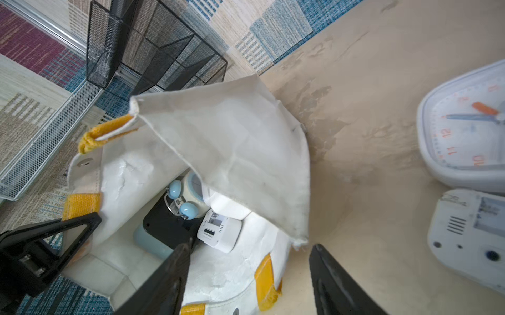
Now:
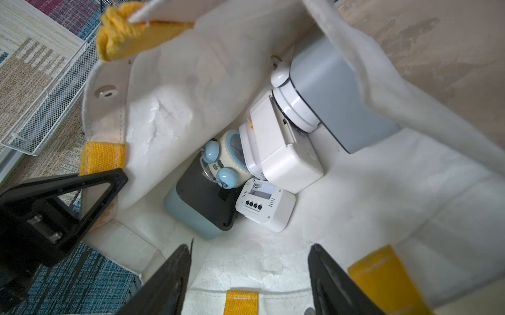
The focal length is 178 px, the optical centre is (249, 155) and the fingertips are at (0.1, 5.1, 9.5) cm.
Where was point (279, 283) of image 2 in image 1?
[221, 294]
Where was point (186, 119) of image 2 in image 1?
[148, 170]
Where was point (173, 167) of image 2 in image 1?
[140, 207]
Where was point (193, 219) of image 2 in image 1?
[159, 248]
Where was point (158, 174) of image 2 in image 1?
[127, 213]
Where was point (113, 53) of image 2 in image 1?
[86, 152]
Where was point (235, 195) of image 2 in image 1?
[197, 225]
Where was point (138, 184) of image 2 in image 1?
[110, 223]
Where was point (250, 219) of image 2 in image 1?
[207, 244]
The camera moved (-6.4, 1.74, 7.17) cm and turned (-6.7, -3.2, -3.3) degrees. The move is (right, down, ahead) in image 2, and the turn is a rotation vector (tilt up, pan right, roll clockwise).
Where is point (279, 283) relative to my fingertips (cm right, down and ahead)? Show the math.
In image 1: (221, 294)
Lens distortion: small
With the camera's turn undone = (221, 294) rotated by (6.7, 3.2, 3.3) degrees = (226, 261)
Parallax in x = 226 − 279 = -53 px
Pixels from centre = 226 − 249 = -23 px
Depth = (focal length × move right − pixels from centre × move ahead) / parallax = (178 × (-6.4) − (-23) × 7.17) / (-53) = (-1139.2 − (-164.91)) / (-53) = -974.29 / (-53) = 18.4 cm
Right of the camera ≈ 3.1 cm
Down from the camera ≈ 12.4 cm
From the fingertips = (right, down, depth) − fingertips = (3.1, 12.4, 18.4) − (0.1, 5.1, 9.5) = (3.0, 7.3, 8.9) cm
Is that point where the fingertips would close? no
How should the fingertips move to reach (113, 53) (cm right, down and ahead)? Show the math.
In image 1: (86, 152)
Lens distortion: small, but non-square pixels can throw off triangulation
Depth ≈ 8.9 cm
Right of the camera ≈ -6.8 cm
Down from the camera ≈ -4.8 cm
From the fingertips = (right, down, depth) − fingertips = (-6.8, -4.8, 8.9) − (0.1, 5.1, 9.5) = (-6.9, -9.9, -0.6) cm
Is that point where the fingertips would close? no
